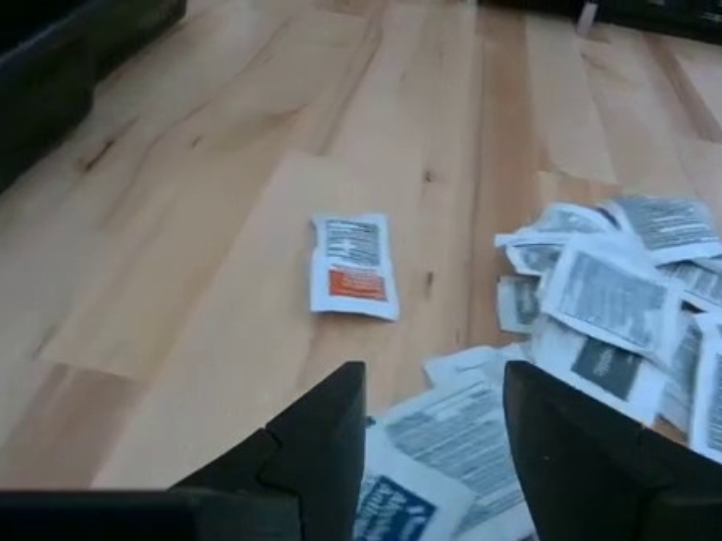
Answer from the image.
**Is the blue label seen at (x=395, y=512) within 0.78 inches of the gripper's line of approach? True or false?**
false

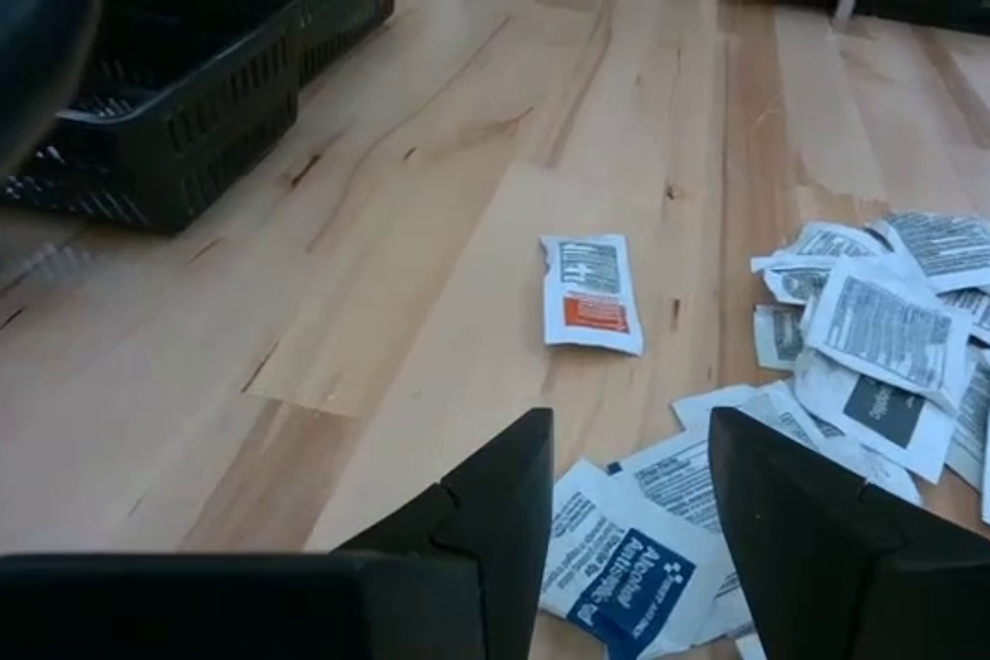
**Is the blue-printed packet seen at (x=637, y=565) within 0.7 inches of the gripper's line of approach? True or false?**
false

